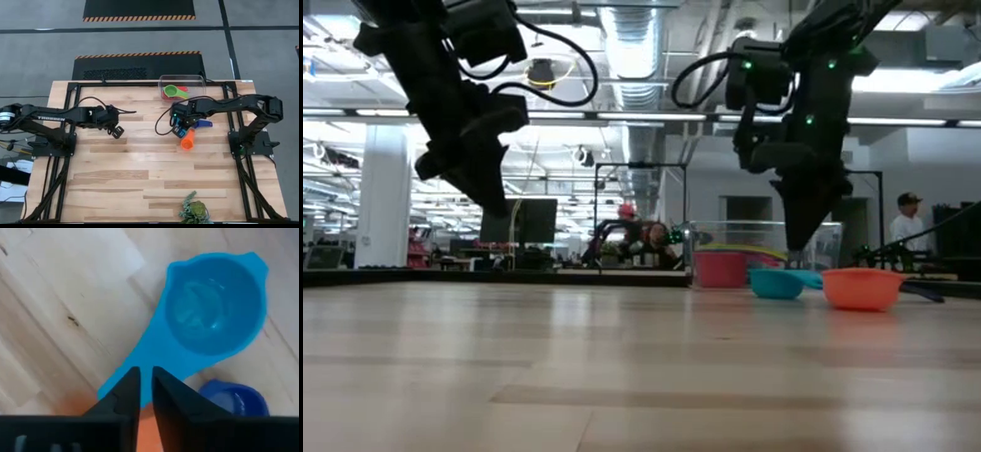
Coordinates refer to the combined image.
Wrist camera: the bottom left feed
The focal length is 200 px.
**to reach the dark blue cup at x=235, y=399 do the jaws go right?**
yes

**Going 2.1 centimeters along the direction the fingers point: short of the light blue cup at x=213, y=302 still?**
yes

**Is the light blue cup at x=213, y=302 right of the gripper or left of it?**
right

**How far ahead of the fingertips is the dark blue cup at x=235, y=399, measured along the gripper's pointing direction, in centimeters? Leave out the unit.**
3.5

